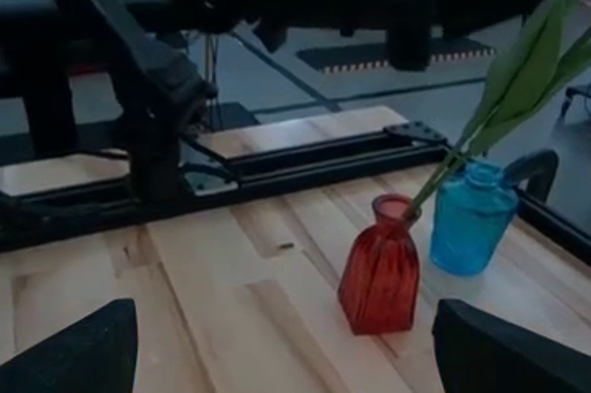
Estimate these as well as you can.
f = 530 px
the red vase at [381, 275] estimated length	4.5 inches
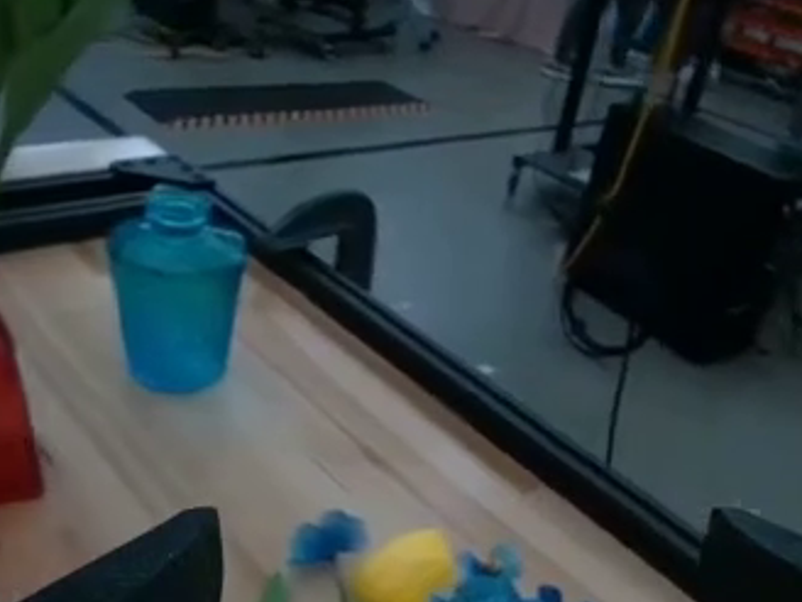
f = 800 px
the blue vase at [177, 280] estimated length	4.2 inches
